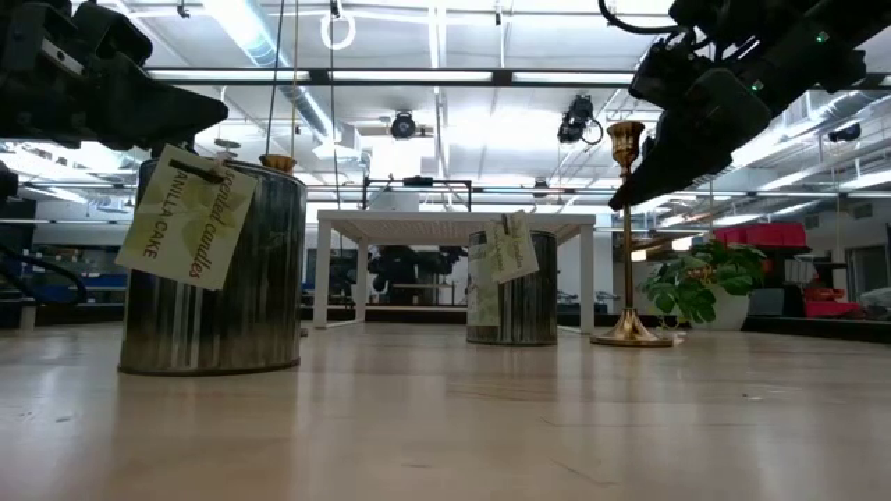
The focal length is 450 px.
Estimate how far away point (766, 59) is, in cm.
36.4
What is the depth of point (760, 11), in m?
0.363
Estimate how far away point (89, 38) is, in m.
0.367
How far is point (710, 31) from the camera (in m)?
0.393
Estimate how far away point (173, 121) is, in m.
0.370
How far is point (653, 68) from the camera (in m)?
0.384
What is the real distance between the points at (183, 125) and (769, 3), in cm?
49.1
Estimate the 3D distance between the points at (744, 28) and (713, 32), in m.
0.022
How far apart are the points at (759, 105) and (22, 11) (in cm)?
48.6
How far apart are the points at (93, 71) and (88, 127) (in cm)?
4.4
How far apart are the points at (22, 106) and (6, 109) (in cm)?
1.4
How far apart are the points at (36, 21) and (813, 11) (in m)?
0.588
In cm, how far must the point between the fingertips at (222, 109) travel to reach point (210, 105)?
1.0
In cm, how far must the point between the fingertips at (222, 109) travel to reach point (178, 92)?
3.3
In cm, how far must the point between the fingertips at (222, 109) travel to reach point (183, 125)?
3.8
